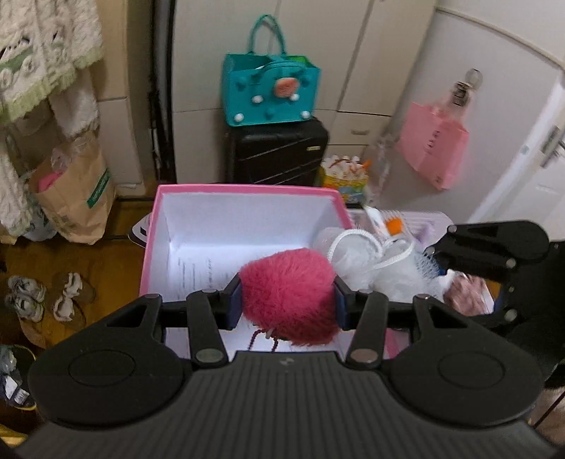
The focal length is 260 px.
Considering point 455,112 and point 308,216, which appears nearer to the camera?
point 308,216

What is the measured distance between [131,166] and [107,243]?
37.1cm

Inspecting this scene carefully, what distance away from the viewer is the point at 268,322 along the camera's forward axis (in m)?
0.128

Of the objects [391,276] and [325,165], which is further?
[325,165]

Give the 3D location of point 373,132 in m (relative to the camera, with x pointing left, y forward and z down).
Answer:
(-0.460, 1.265, -0.439)

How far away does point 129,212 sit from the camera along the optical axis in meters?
1.108

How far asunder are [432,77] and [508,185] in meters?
0.576

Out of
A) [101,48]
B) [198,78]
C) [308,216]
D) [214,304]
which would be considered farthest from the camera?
[198,78]

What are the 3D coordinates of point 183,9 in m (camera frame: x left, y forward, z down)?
(0.311, 0.570, -0.633)

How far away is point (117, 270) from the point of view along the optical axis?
0.935 meters

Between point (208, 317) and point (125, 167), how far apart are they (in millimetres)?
1233

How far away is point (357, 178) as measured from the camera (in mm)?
1295

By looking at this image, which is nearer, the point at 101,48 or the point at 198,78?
the point at 101,48

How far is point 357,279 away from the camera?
153 millimetres

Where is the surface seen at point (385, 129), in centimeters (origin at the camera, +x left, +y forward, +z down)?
(-53.0, 126.9, -46.3)

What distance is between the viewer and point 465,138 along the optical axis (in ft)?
2.559

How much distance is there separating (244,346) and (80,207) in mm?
815

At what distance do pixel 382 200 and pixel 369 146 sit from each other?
1.006 ft

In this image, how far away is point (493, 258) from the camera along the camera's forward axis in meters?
0.134

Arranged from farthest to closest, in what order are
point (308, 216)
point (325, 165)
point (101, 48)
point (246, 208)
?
point (325, 165) → point (101, 48) → point (308, 216) → point (246, 208)

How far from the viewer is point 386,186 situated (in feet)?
4.398

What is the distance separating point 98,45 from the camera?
521 mm

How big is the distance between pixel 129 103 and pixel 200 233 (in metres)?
0.865
